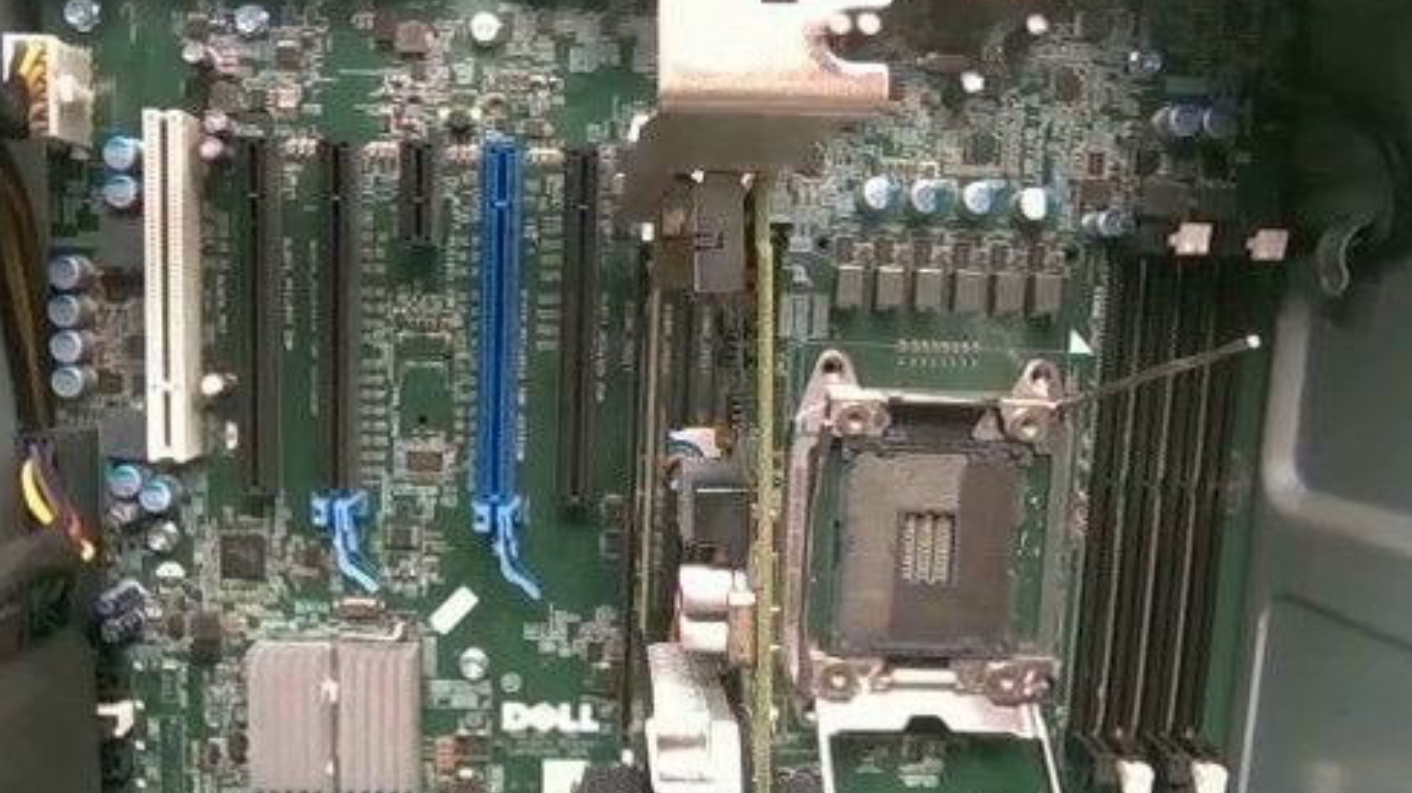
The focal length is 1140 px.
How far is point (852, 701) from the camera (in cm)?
30.5
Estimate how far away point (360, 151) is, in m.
0.289
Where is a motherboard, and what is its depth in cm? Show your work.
Position in the image: (420, 412)
Opposite edges: (104, 480), (1257, 422)
Size in the image = sqrt((1257 - 104)**2 + (480 - 422)**2) = 1154 px
Real size ~ 30.6 cm
Distance = focal length * real size / size in the image = 1140 * 30.6 / 1154 = 30.2 cm
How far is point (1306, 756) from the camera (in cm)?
29.0
